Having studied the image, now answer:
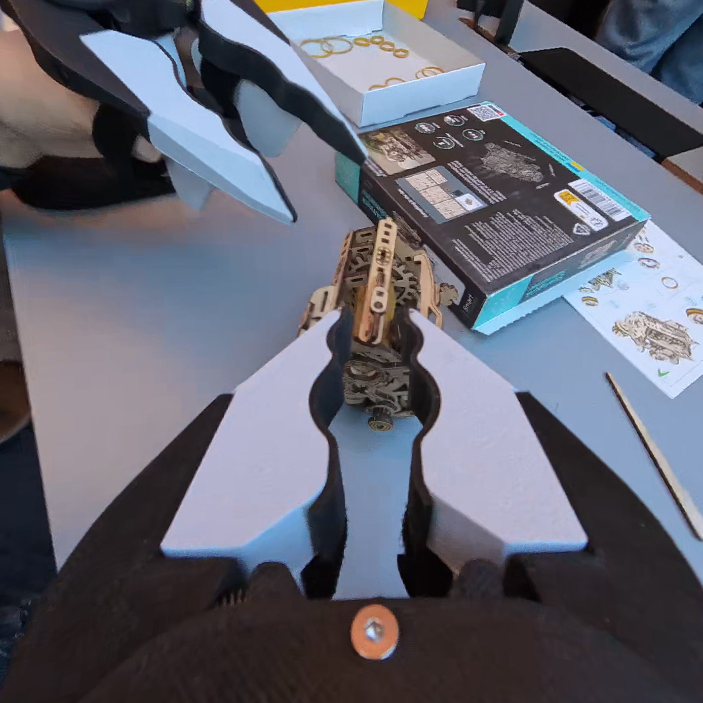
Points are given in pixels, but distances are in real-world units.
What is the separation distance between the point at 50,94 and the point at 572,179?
33.6cm

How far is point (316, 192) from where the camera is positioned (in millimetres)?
345

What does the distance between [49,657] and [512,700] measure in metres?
0.06

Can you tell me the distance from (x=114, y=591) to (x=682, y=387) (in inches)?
12.86

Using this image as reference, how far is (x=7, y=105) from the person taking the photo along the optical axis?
21.1 cm

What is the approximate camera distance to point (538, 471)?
0.07 metres

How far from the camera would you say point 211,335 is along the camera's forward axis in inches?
10.35

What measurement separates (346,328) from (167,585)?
0.273 ft

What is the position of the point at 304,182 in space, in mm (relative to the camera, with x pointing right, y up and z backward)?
(-39, 146, -352)

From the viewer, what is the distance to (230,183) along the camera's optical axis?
17.6cm

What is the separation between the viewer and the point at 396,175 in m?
0.30

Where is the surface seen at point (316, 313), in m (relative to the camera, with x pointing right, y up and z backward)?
(-0.016, 0.018, -0.196)

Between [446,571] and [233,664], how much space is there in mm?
173

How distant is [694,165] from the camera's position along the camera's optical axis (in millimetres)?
415

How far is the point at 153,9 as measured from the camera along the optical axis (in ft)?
0.62

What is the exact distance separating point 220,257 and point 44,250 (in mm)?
113

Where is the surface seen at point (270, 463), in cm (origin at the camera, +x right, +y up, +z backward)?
(-1.5, -2.1, -7.9)

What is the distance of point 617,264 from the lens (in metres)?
0.31
